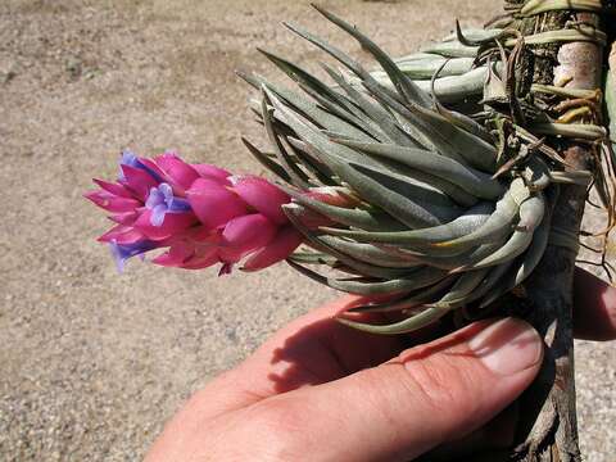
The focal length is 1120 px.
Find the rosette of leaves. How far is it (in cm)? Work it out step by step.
Position in the image: (415, 175)
Edge pixels: (263, 51), (533, 267)
Apparent size = √((533 - 263)² + (267 - 51)²) = 346 px
Actual size ≈ 7.5 cm
Distance from the camera = focal length · actual size / apparent size = 1120 · 7.5 / 346 = 24.3 cm
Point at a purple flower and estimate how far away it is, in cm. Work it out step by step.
Position in the image: (194, 214)
Edge pixels: (86, 196), (299, 235)
Apparent size = √((299 - 86)² + (235 - 196)²) = 217 px
Actual size ≈ 4.4 cm
Distance from the camera = focal length · actual size / apparent size = 1120 · 4.4 / 217 = 22.7 cm
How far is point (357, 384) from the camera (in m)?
0.259
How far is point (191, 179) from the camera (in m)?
0.232
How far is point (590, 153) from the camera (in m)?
0.256
